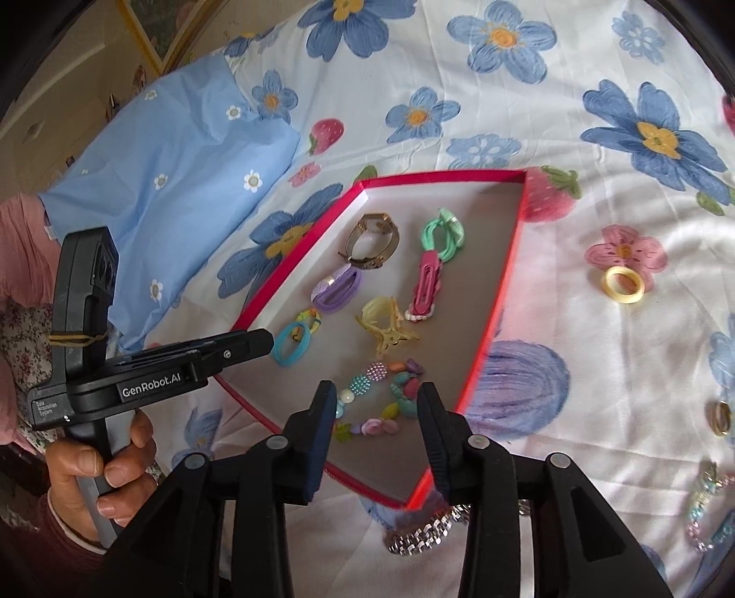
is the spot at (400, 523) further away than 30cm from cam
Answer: No
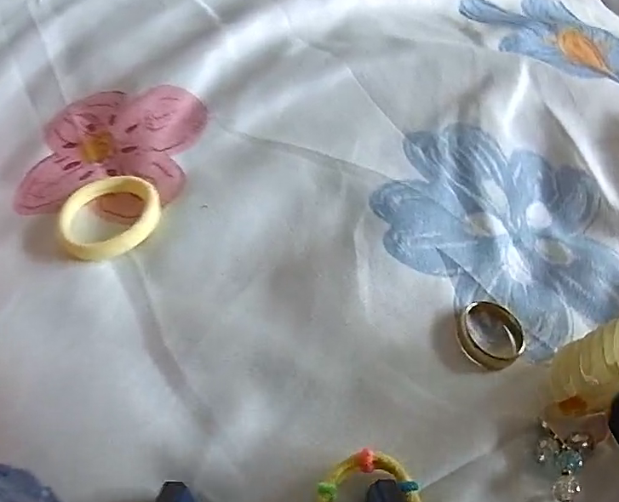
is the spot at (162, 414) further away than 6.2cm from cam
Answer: Yes
